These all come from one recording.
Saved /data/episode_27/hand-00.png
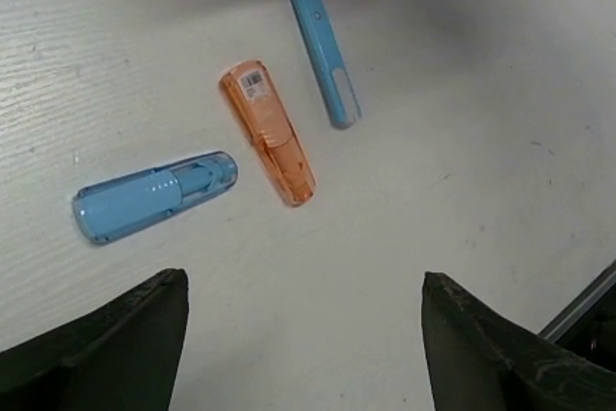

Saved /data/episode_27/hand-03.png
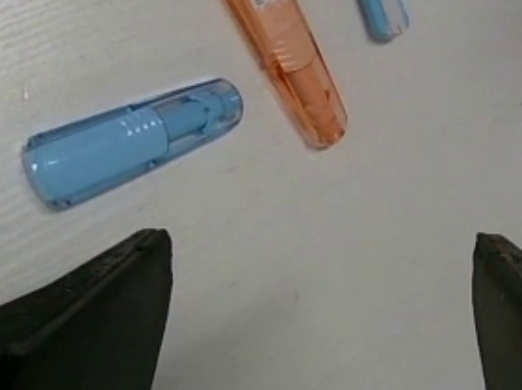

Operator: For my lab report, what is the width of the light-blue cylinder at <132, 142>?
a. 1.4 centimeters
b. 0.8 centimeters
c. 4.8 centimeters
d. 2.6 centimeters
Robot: d
